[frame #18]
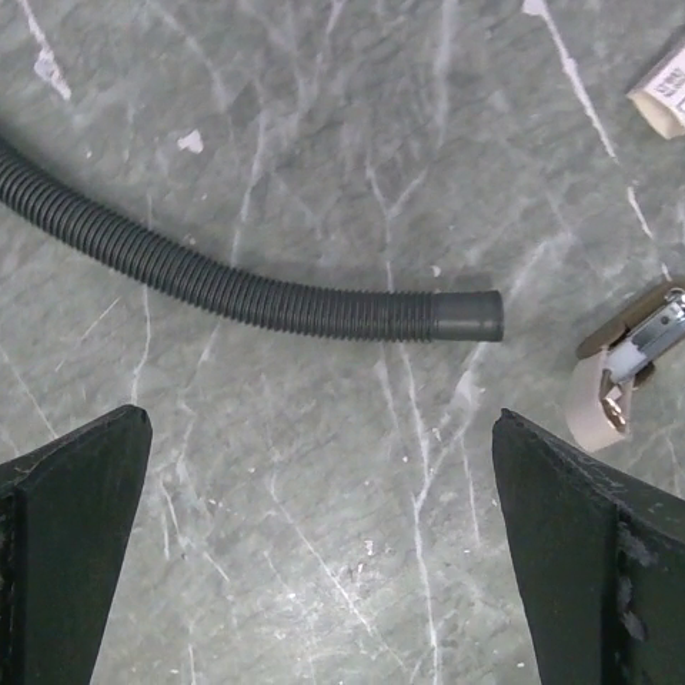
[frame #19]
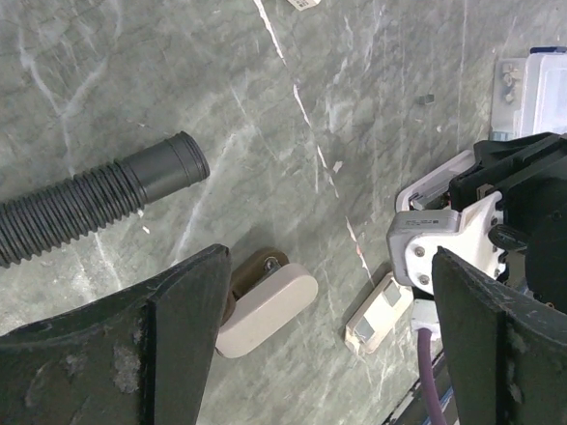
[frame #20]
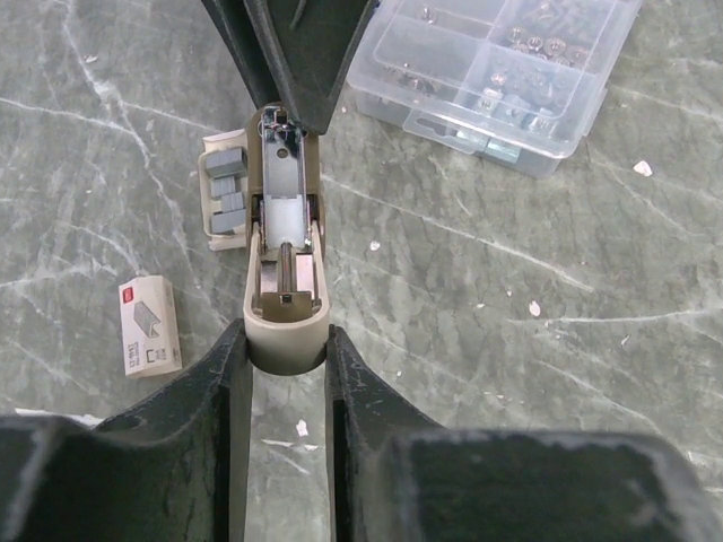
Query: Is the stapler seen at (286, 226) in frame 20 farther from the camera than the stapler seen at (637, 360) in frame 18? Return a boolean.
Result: False
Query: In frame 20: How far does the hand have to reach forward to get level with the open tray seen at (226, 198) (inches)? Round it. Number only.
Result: 6
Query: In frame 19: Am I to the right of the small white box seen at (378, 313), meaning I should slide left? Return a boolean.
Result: False
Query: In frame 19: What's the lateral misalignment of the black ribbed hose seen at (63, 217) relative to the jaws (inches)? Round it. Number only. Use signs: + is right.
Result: -4
